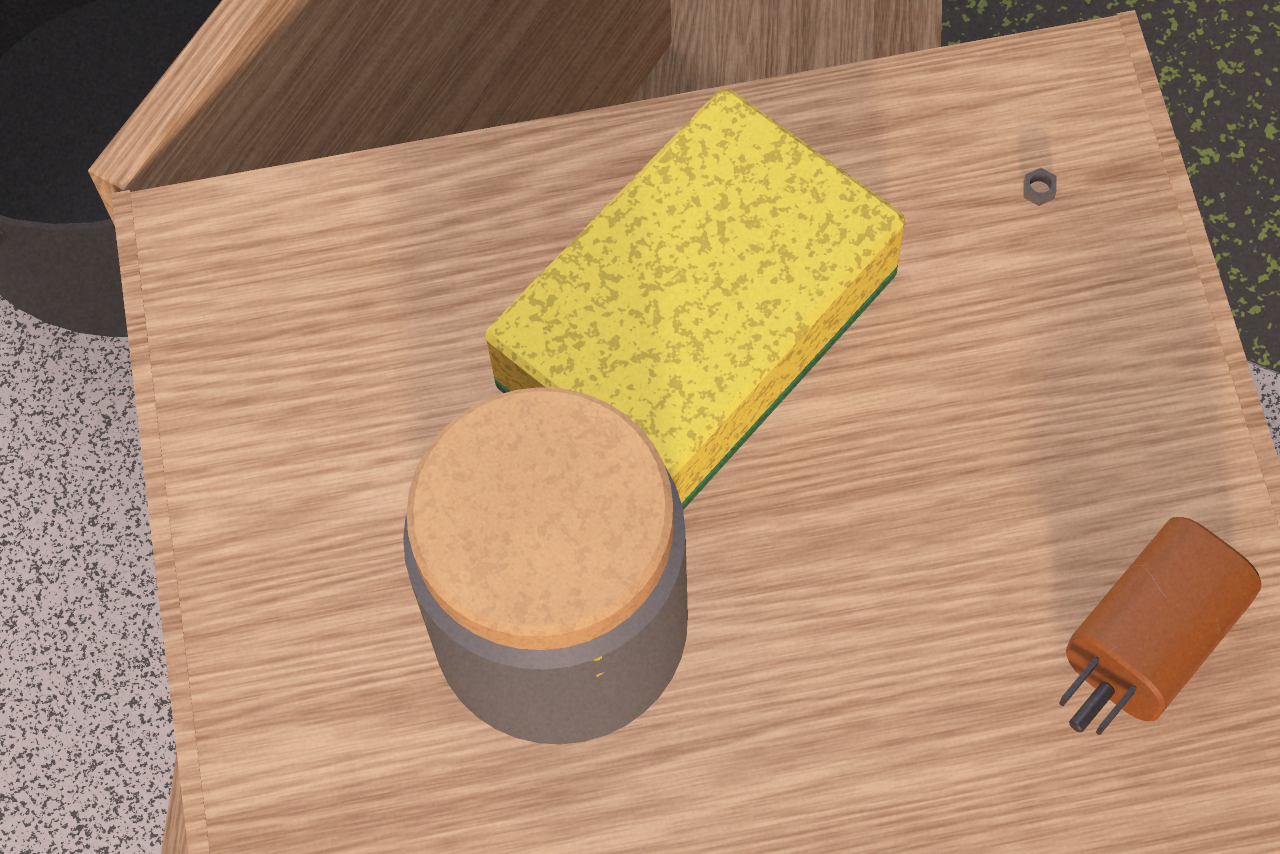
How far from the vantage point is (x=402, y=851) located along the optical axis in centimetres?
67.8

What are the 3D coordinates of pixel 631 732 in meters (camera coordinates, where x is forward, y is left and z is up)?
(0.690, 0.002, -0.087)

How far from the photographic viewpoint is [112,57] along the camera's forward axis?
1203 mm

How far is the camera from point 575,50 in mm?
1079

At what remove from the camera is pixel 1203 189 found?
2074 mm

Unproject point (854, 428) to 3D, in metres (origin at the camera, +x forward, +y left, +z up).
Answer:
(0.725, -0.064, 0.000)

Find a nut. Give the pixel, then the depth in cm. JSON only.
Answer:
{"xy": [1043, 178], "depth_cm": 75.3}

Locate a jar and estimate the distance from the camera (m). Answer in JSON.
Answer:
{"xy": [549, 564], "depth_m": 0.607}

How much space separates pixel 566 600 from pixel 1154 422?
214 millimetres

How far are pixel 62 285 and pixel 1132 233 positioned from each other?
54.2 cm

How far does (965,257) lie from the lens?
2.447 ft

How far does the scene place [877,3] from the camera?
1208 mm

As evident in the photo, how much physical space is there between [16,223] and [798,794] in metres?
0.515

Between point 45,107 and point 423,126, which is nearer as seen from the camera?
point 423,126

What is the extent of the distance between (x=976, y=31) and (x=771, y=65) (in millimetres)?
990

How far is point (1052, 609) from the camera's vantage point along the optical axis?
0.701 meters

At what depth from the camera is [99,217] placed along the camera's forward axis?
1.168m

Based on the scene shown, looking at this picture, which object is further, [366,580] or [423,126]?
[423,126]

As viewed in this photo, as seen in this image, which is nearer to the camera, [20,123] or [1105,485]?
[1105,485]
